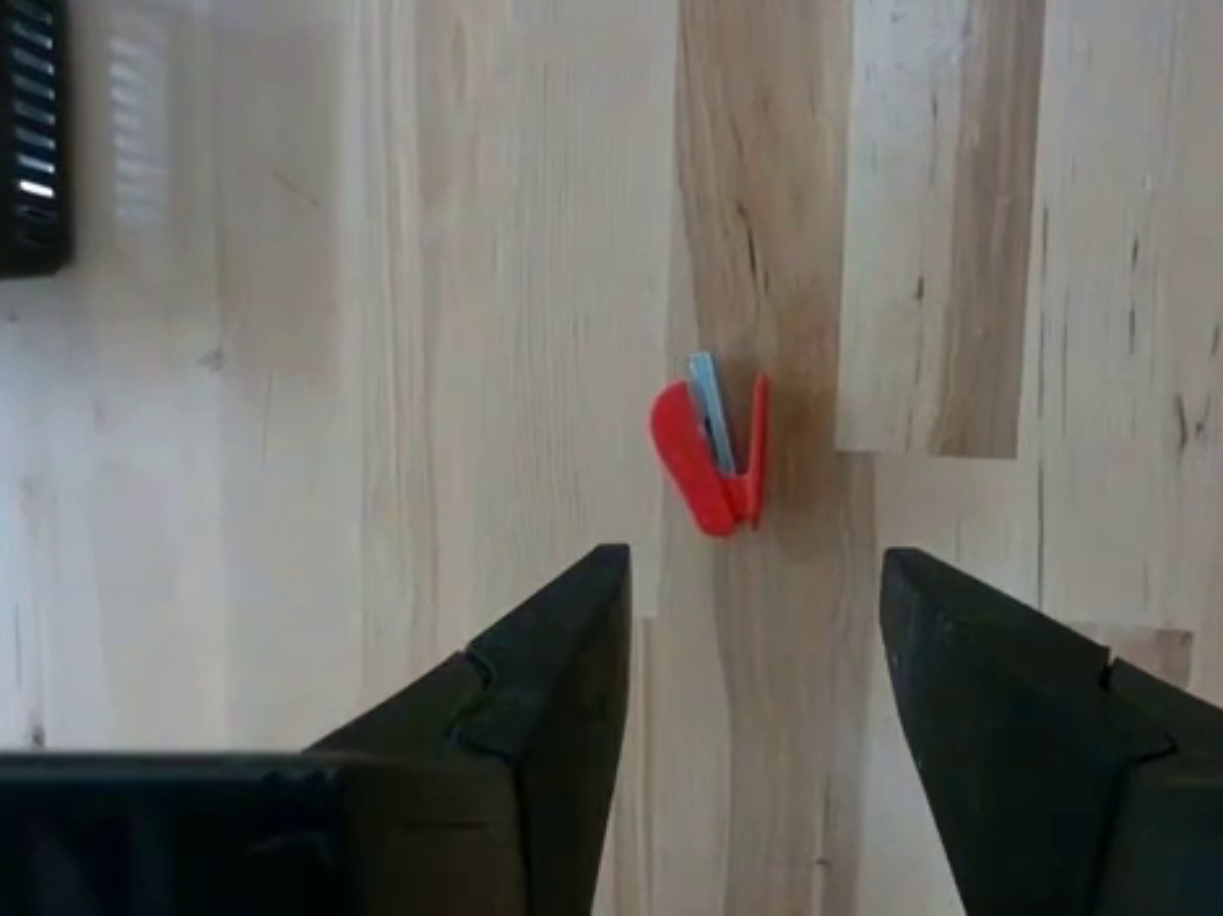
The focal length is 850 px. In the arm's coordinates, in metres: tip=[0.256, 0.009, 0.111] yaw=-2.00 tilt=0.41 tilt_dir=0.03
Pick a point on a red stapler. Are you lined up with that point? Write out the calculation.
Red stapler: at (719, 487)
Going straight down, the gripper lands at: (804, 537)
Gap right in the image ≈ -0.019 m
Gap up in the image ≈ 0.013 m
Image right, in the arm's axes = (cos(yaw), sin(yaw)) = (cos(-2.00), sin(-2.00)) = (-0.416, -0.909)
Image up, in the arm's axes = (-sin(yaw), cos(yaw)) = (0.909, -0.416)
Move = gap right × image right + gap up × image up = -0.019 × (-0.416, -0.909) + 0.013 × (0.909, -0.416) = (0.020, 0.012) m
New position = tip + move = (0.256, 0.009) + (0.020, 0.012) = (0.276, 0.021) m
Length of the move = √(0.020² + 0.012²) = 0.023 m
Lined up (within 0.02 m)? 0.023 ≥ 0.02, so no
